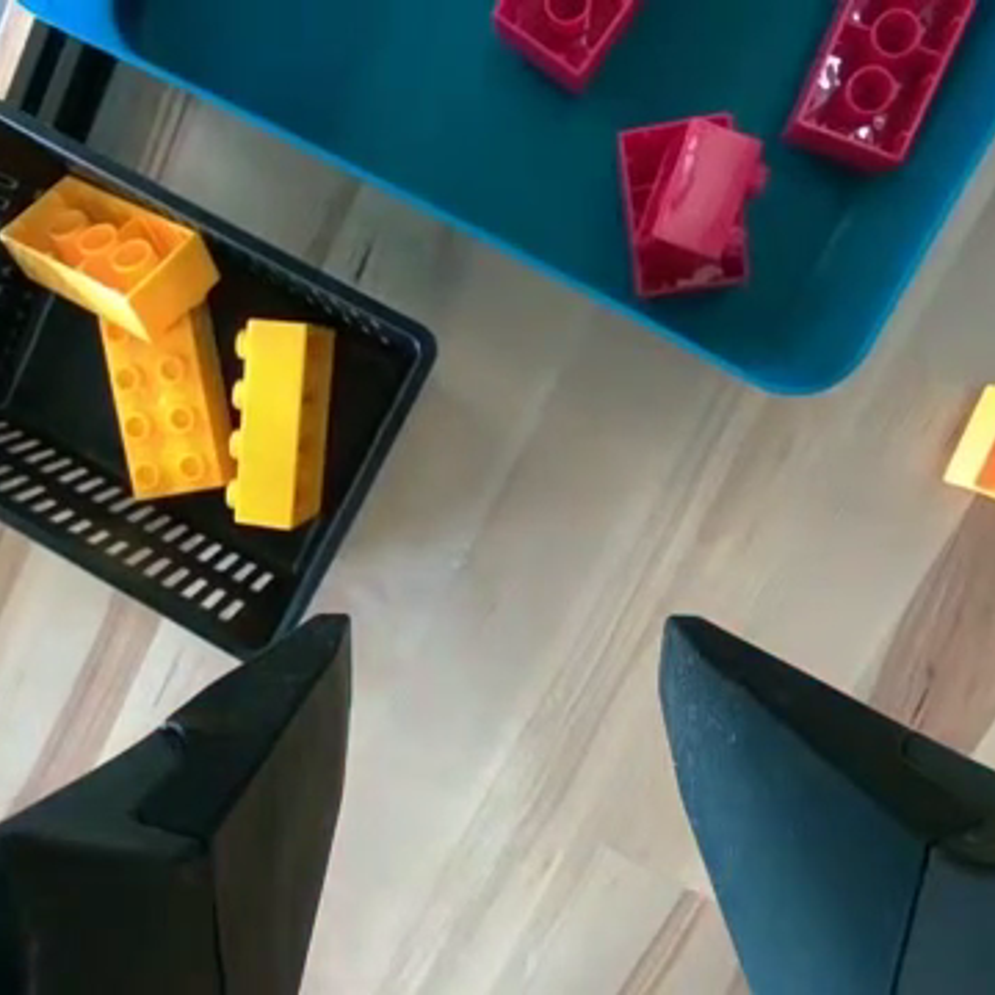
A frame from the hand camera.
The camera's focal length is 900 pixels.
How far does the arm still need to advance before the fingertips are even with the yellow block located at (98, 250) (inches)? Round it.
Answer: 7 inches
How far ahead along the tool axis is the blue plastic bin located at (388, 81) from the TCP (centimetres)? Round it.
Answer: 22 centimetres
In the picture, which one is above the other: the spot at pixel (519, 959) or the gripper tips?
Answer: The gripper tips
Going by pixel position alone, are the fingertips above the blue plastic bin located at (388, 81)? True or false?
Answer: False
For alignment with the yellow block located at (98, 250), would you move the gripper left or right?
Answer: Left
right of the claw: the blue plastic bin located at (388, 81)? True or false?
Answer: False
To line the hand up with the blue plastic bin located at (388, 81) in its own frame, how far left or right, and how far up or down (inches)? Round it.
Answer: Left 1 inch / up 3 inches
